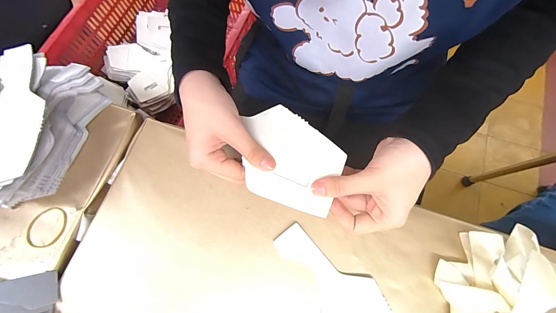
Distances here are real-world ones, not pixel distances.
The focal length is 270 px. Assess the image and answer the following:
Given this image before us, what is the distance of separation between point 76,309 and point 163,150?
0.200 meters

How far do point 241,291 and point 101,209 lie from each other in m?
0.201

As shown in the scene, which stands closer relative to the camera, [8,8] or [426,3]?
[426,3]

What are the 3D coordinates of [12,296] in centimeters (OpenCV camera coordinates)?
(-27.4, 14.4, 27.6)

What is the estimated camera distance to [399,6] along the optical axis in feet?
0.743

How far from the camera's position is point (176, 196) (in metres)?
0.331

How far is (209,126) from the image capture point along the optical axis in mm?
243

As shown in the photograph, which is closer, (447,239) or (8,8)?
(447,239)

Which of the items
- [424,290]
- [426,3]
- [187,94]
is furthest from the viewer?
[424,290]

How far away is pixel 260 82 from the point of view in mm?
445

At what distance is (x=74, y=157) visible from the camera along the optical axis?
0.346 meters

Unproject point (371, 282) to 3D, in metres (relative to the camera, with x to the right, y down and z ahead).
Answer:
(0.099, 0.133, 0.283)

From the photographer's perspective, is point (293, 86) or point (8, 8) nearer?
point (293, 86)

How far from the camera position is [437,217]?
31.6 centimetres

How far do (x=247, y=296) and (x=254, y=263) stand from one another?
3.4 cm

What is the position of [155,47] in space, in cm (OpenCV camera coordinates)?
(-35.3, -31.4, 77.1)

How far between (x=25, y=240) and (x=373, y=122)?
467 millimetres

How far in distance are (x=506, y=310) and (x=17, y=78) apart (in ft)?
1.969

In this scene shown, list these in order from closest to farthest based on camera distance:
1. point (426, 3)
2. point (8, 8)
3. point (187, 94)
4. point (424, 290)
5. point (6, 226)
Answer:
1. point (426, 3)
2. point (187, 94)
3. point (424, 290)
4. point (6, 226)
5. point (8, 8)

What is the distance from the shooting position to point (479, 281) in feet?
0.888

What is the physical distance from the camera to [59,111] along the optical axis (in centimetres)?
34.6

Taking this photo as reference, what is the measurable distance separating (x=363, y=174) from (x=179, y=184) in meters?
0.223

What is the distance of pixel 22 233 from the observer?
12.62 inches
